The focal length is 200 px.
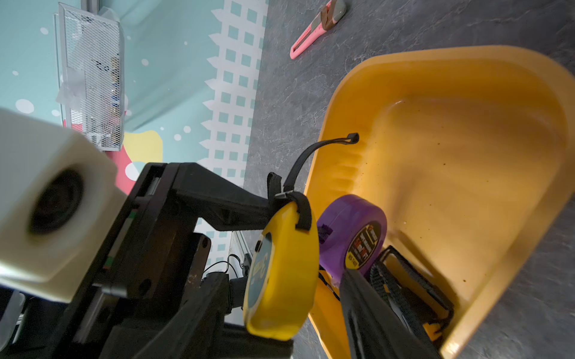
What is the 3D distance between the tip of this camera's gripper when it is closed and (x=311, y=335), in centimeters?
29.9

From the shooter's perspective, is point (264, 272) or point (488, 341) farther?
point (488, 341)

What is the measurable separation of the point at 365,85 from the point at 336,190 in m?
0.122

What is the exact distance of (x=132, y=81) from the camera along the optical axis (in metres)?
0.578

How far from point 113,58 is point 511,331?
29.70 inches

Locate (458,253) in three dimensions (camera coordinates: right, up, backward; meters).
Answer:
(0.139, -0.059, -0.159)

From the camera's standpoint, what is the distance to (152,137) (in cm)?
63.3

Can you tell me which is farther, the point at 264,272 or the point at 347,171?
the point at 347,171

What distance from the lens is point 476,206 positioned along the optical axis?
0.498ft

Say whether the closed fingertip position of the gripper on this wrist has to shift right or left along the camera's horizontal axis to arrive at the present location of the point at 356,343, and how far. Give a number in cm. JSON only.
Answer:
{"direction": "right", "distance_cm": 2.5}

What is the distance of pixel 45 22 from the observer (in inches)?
18.39

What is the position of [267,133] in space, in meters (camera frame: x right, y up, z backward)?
(-0.042, 0.105, -0.550)

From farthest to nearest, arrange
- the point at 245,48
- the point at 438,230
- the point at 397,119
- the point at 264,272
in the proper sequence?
the point at 245,48 → the point at 397,119 → the point at 438,230 → the point at 264,272

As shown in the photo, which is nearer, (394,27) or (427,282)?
(427,282)

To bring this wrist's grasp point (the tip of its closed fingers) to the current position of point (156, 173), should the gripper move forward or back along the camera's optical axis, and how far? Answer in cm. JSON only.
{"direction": "forward", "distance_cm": 4.8}

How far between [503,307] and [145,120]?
0.782 metres

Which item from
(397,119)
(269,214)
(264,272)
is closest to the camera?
(264,272)

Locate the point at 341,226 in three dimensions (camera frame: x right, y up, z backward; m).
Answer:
(0.047, -0.039, -0.164)

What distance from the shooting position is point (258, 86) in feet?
2.111

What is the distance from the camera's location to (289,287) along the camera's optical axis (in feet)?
0.291

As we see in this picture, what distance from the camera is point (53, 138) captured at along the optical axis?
6.1 centimetres

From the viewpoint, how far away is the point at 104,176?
0.085 metres

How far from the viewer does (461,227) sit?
0.522 feet

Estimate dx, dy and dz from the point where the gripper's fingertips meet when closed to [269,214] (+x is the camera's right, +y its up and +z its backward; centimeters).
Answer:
(-0.9, 2.8, -3.1)

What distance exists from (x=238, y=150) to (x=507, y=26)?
68.7 cm

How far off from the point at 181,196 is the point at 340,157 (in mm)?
185

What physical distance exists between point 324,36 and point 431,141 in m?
0.254
